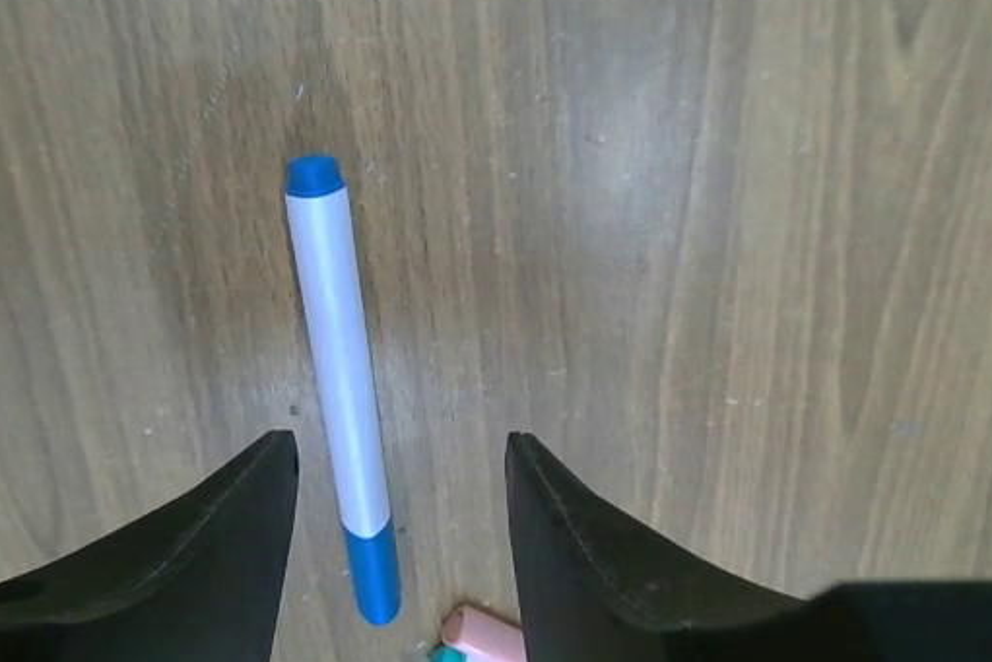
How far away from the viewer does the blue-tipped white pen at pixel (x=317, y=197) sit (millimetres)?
157 millimetres
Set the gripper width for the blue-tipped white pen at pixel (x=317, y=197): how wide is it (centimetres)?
1.2 centimetres
